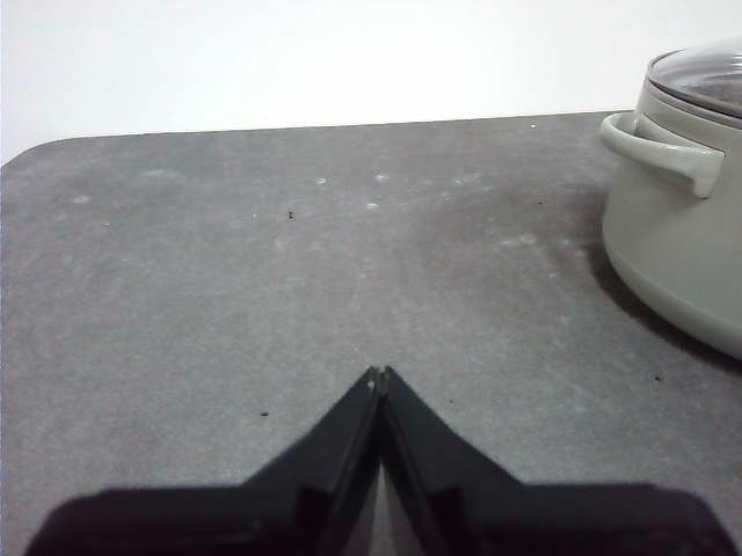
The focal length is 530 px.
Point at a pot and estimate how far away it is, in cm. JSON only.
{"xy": [674, 244], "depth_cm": 29.5}
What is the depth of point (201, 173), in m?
0.582
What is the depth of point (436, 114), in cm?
74.2
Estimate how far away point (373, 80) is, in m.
0.711
